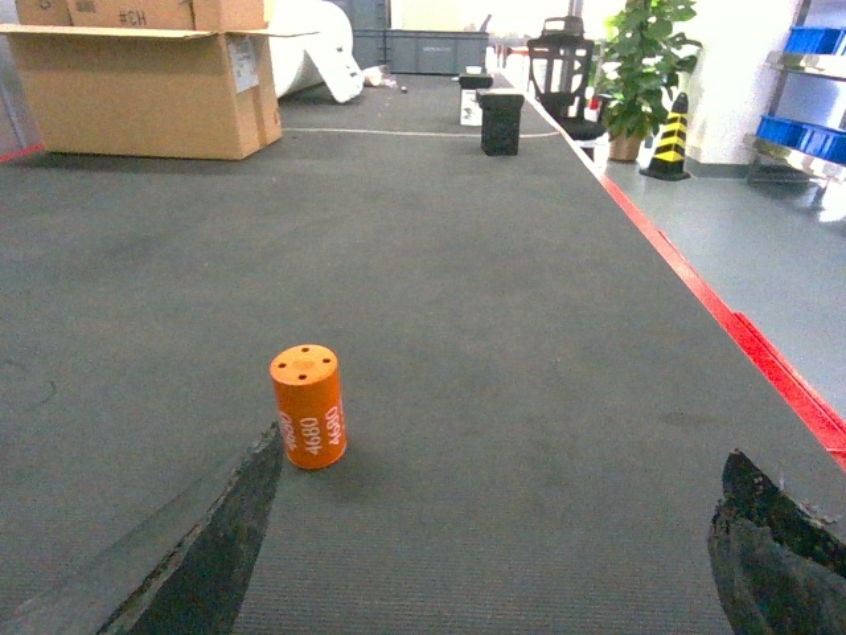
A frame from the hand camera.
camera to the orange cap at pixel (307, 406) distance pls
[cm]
35.1
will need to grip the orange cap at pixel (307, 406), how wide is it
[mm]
42
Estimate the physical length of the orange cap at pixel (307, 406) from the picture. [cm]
8.9
